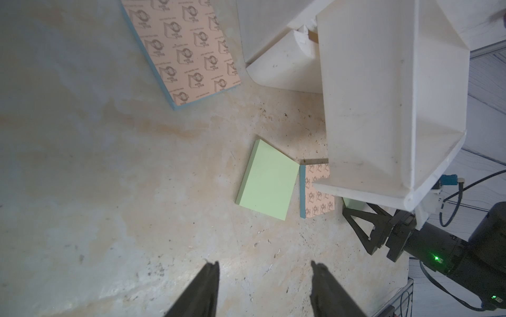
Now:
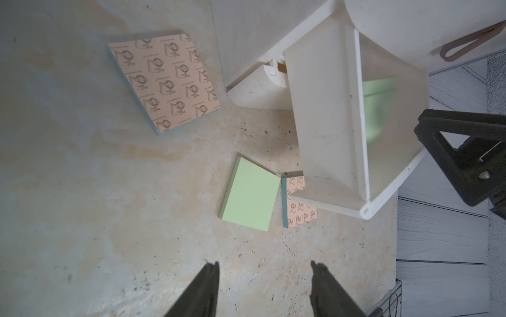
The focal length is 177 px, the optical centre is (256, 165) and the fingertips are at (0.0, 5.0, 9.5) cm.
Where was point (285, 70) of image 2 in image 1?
[316, 38]
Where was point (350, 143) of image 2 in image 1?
[395, 120]
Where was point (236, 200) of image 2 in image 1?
[254, 186]
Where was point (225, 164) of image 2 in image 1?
[243, 146]
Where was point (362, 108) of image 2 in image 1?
[415, 77]
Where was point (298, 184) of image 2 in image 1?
[318, 172]
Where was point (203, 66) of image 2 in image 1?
[223, 35]
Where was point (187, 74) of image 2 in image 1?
[206, 43]
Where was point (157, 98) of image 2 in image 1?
[174, 68]
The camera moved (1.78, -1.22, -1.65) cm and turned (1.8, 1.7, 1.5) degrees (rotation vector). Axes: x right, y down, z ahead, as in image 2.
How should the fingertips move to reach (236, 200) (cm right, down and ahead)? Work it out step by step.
In image 1: (254, 186)
Lens distortion: small
Corrected for the turn = (254, 186) rotated by (-1.8, -1.7, -1.5) degrees = (249, 192)
Parallax in x = 249 − 236 = 13 px
Pixels from centre = 249 − 256 = -7 px
Depth = (focal length × move right − pixels from centre × move ahead) ÷ parallax = (177 × 1.78 − (-7) × (-1.65)) ÷ 13 = (315.06 − 11.55) ÷ 13 = 303.51 ÷ 13 = 23.3 cm
Right of the camera ≈ -2.7 cm
Down from the camera ≈ 4.4 cm
Offset = (right, down, depth) − fingertips = (-2.7, 4.4, 23.3) − (0.0, 5.0, 9.5) = (-2.7, -0.6, 13.8) cm
Between the fingers? no
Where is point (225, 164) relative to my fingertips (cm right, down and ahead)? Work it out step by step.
In image 1: (243, 146)
Lens distortion: small
Corrected for the turn = (243, 146) rotated by (-1.8, -1.7, -1.5) degrees = (237, 152)
Parallax in x = 237 − 225 = 12 px
Pixels from centre = 237 − 256 = -19 px
Depth = (focal length × move right − pixels from centre × move ahead) ÷ parallax = (177 × 1.78 − (-19) × (-1.65)) ÷ 12 = (315.06 − 31.35) ÷ 12 = 283.71 ÷ 12 = 23.6 cm
Right of the camera = (x − centre x) × depth ÷ focal length = (225 − 256) × 23.6 ÷ 177 = -4.1 cm
Down from the camera = (y − centre y) × depth ÷ focal length = (164 − 165) × 23.6 ÷ 177 = -0.1 cm
Offset = (right, down, depth) − fingertips = (-4.1, -0.1, 23.6) − (0.0, 5.0, 9.5) = (-4.1, -5.1, 14.1) cm
Between the fingers? no
